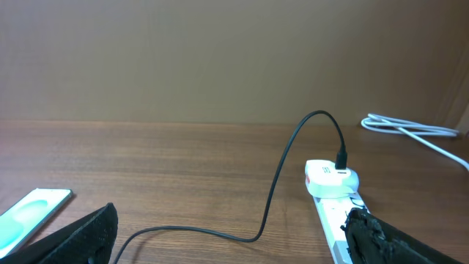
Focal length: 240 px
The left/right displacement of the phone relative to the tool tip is twenty-nine centimetres left.
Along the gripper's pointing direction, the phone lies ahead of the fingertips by eighteen centimetres.
